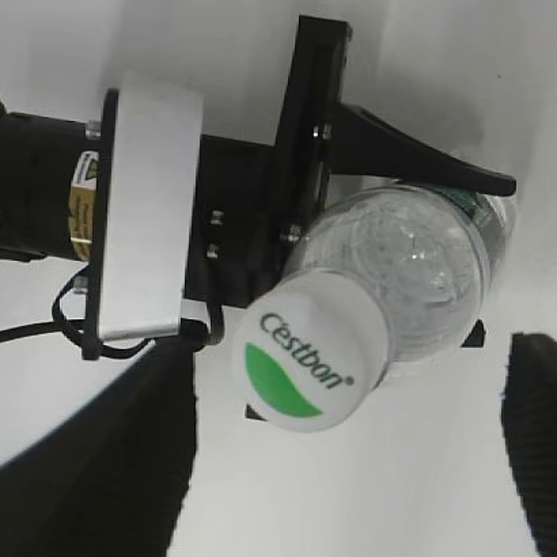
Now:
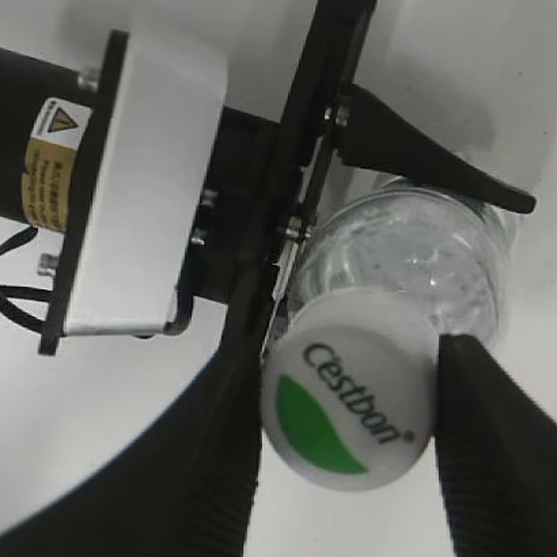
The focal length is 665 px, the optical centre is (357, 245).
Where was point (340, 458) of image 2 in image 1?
[299, 405]
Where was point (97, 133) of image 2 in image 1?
[103, 173]
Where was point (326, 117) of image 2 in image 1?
[315, 134]
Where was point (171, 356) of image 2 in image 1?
[223, 368]
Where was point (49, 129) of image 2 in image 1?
[86, 178]
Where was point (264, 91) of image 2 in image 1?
[274, 121]
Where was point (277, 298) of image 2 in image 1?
hidden
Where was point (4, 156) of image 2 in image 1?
[52, 205]
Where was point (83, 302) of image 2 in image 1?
[108, 311]
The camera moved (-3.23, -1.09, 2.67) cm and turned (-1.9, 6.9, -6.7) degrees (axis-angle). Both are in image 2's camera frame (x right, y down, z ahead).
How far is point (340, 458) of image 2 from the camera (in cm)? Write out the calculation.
In image 1: (299, 405)
Lens distortion: small
Corrected for the turn = (299, 405) rotated by (1.9, -6.9, 6.7) degrees = (201, 372)
Disparity in x = 201 - 340 = -139 px
Pixels from centre = 201 - 357 = -156 px
Depth = (focal length × move right - pixels from centre × move ahead) / disparity = (665 × (-3.23) - (-156) × 2.67) / (-139) = (-2147.95 - (-416.52)) / (-139) = -1731.43 / (-139) = 12.5 cm
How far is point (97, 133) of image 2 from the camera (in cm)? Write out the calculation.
In image 1: (103, 173)
Lens distortion: small
Corrected for the turn = (103, 173) rotated by (1.9, -6.9, 6.7) degrees = (17, 110)
Disparity in x = 17 - 97 = -80 px
Pixels from centre = 17 - 357 = -340 px
Depth = (focal length × move right - pixels from centre × move ahead) / disparity = (665 × (-3.23) - (-340) × 2.67) / (-80) = (-2147.95 - (-907.8)) / (-80) = -1240.15 / (-80) = 15.5 cm
